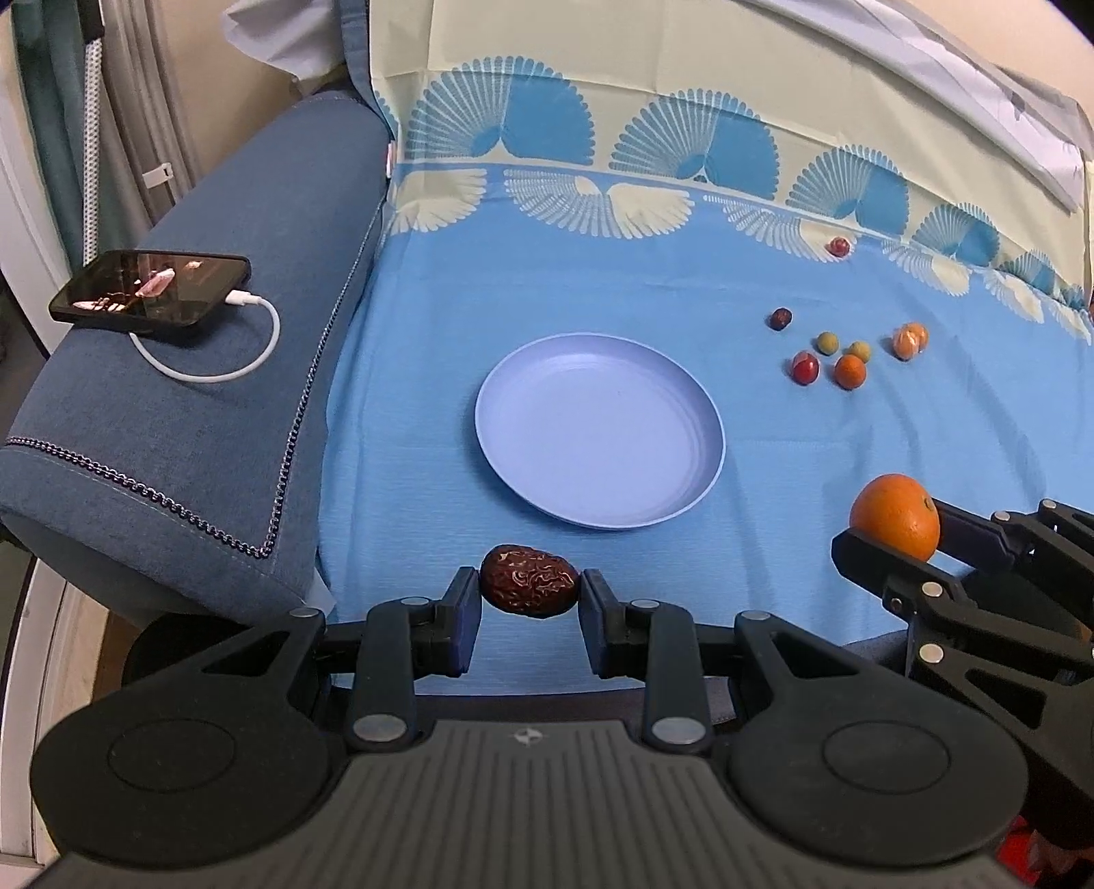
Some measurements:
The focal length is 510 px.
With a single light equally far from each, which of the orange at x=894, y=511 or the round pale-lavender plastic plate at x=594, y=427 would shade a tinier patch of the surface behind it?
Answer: The orange.
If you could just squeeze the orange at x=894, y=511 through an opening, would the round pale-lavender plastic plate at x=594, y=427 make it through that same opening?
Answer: No.
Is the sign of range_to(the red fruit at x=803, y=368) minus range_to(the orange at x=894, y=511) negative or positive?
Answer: Positive.
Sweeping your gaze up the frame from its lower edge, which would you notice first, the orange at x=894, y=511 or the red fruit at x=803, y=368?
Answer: The orange.
